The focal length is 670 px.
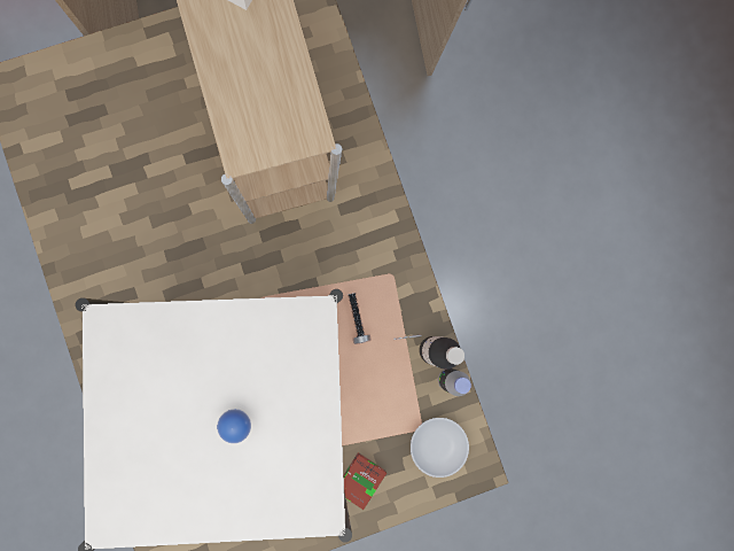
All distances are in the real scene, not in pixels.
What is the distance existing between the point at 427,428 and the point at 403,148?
101.3 centimetres

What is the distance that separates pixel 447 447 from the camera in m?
1.402

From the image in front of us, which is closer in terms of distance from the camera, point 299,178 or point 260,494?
point 260,494

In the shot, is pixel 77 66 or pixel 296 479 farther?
pixel 77 66

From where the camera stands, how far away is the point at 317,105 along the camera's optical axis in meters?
1.024

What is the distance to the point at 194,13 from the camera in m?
1.019

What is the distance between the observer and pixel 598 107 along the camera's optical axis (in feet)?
7.126

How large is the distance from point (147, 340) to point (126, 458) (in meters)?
0.152

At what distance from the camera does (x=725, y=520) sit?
6.925ft

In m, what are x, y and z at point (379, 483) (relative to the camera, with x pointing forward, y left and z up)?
(1.364, -0.024, -0.423)

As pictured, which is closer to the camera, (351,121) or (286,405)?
(286,405)

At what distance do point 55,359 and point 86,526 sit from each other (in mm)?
1288

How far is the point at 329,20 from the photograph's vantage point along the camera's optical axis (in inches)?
57.10

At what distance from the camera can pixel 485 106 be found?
7.033 ft

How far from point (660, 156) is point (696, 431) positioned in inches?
34.30

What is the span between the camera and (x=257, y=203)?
140.3 cm

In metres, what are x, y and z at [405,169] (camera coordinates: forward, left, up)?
(2.109, -0.120, 0.333)
